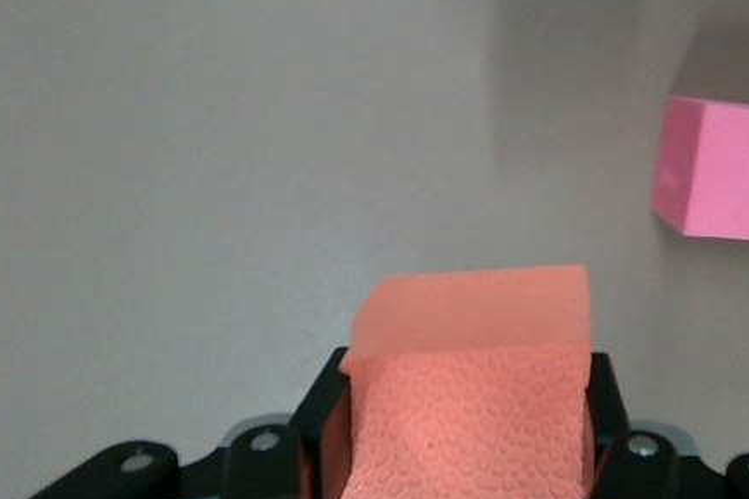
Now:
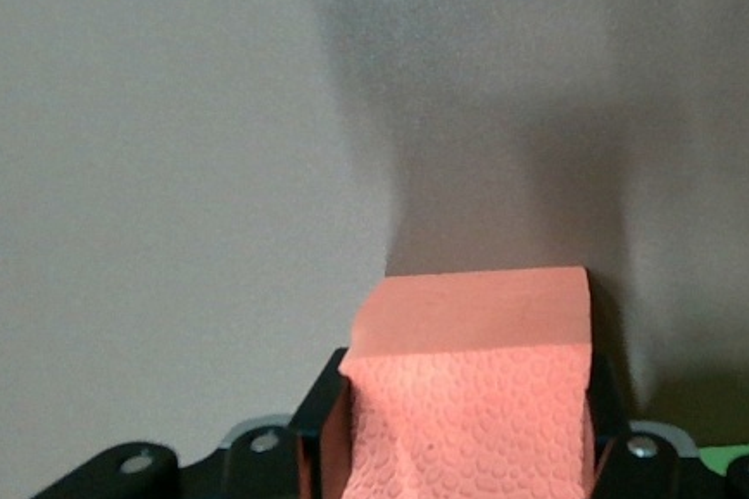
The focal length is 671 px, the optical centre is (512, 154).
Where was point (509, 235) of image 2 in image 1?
out of view
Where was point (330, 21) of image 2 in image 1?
out of view
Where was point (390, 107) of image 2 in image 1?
out of view
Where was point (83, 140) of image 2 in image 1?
out of view
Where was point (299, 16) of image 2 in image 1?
out of view
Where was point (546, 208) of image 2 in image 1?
out of view
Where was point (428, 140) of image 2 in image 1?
out of view
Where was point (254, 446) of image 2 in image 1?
on the gripper
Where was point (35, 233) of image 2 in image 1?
out of view
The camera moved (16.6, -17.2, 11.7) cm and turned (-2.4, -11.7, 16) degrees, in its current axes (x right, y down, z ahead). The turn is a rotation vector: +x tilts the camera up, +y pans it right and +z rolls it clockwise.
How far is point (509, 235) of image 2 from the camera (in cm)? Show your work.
In image 1: out of view, so can't triangulate
Depth ≈ 19.1 cm
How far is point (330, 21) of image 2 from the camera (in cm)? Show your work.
In image 1: out of view, so can't triangulate
Depth ≈ 18.3 cm
